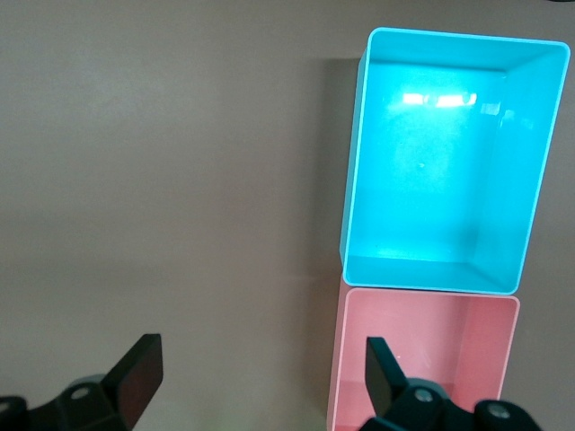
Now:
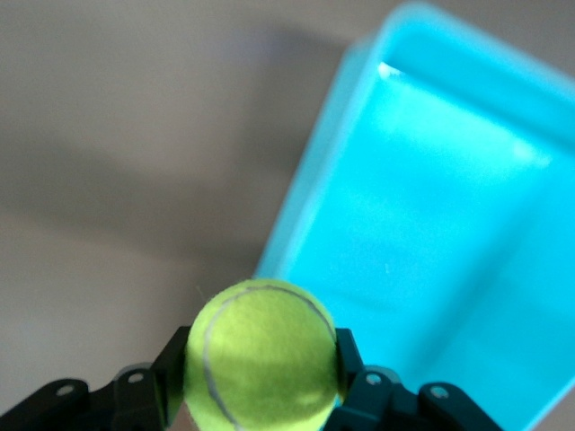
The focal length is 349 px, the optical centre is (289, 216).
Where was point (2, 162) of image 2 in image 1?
[217, 166]
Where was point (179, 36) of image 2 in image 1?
[286, 84]
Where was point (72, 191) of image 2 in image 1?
[248, 172]
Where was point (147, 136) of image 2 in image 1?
[279, 133]
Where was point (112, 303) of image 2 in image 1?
[274, 235]
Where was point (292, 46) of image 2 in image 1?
[335, 73]
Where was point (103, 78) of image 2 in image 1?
[257, 112]
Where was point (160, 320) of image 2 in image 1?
[301, 240]
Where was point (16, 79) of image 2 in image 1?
[222, 124]
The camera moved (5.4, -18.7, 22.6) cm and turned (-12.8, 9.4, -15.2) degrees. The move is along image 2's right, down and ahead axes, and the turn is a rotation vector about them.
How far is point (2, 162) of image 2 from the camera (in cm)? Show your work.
Match in image 1: (217, 166)
Lens distortion: small
With the camera's turn undone = (217, 166) rotated by (12.8, -9.4, 15.2) degrees = (177, 51)
Shift in x = 177 − 2 = 175 px
Pixels from centre = 177 − 289 = -112 px
Depth = (focal length × move right − pixels from centre × move ahead) ÷ shift = (349 × 5.4 − (-112) × 22.6) ÷ 175 = (1884.6 − (-2531.2)) ÷ 175 = 4415.8 ÷ 175 = 25.2 cm
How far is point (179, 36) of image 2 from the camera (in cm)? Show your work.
Match in image 1: (286, 84)
Lens distortion: small
With the camera's turn undone = (286, 84) rotated by (12.8, -9.4, 15.2) degrees = (276, -19)
Shift in x = 276 − 179 = 97 px
Pixels from centre = 276 − 289 = -13 px
Depth = (focal length × move right − pixels from centre × move ahead) ÷ shift = (349 × 5.4 − (-13) × 22.6) ÷ 97 = (1884.6 − (-293.8)) ÷ 97 = 2178.4 ÷ 97 = 22.5 cm
